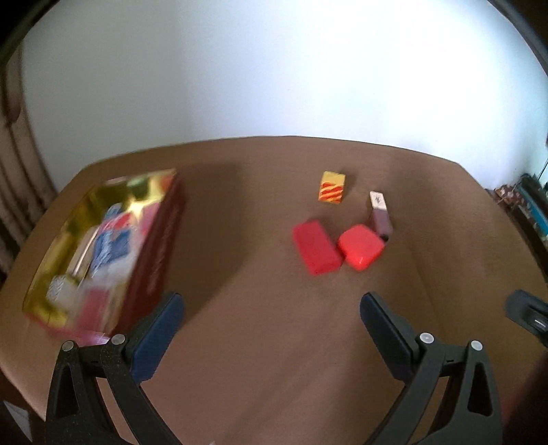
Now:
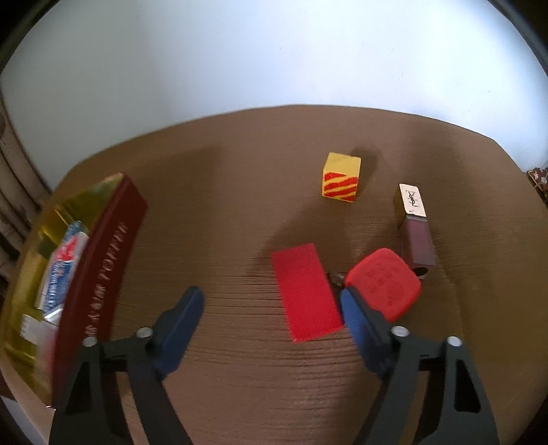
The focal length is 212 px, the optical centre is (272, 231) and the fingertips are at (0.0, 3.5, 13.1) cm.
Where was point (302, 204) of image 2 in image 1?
[305, 204]
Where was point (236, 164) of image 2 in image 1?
[254, 176]
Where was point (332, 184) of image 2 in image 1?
[326, 190]
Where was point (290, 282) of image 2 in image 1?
[304, 240]
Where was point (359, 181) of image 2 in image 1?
[343, 190]
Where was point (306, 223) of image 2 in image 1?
[309, 214]
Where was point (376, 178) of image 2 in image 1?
[355, 188]
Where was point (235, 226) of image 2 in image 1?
[259, 215]
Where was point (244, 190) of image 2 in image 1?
[262, 194]
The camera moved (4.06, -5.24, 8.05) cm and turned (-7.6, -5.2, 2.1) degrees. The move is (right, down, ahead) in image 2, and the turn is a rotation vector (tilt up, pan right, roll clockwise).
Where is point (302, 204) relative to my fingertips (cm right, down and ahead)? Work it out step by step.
In image 1: (305, 204)
Lens distortion: small
With the camera's turn undone = (305, 204) rotated by (7.6, 5.2, -2.1) degrees = (325, 172)
Disparity in y = 172 - 204 = -32 px
Pixels from centre = 172 - 231 = -59 px
Depth = (focal length × move down - pixels from centre × move ahead) / disparity = (212 × (-5.24) - (-59) × 8.05) / (-32) = (-1110.88 - (-474.95)) / (-32) = -635.93 / (-32) = 19.9 cm
Right of the camera = (x - centre x) × depth / focal length = (302 - 272) × 19.9 / 212 = 2.8 cm
Down from the camera = (y - centre y) × depth / focal length = (204 - 231) × 19.9 / 212 = -2.5 cm
From the fingertips = (right, down, depth) - fingertips = (2.8, -2.5, 19.9) - (0.0, 3.5, 13.1) = (2.8, -6.0, 6.8) cm
Between the fingers? no
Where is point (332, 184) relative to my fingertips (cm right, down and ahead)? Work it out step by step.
In image 1: (326, 190)
Lens distortion: small
With the camera's turn undone = (326, 190) rotated by (7.6, 5.2, -2.1) degrees = (347, 156)
Disparity in y = 156 - 184 = -28 px
Pixels from centre = 156 - 231 = -75 px
Depth = (focal length × move down - pixels from centre × move ahead) / disparity = (212 × (-5.24) - (-75) × 8.05) / (-28) = (-1110.88 - (-603.75)) / (-28) = -507.13 / (-28) = 18.1 cm
Right of the camera ≈ 5.4 cm
Down from the camera ≈ -4.2 cm
From the fingertips = (right, down, depth) - fingertips = (5.4, -4.2, 18.1) - (0.0, 3.5, 13.1) = (5.4, -7.7, 5.0) cm
Between the fingers? no
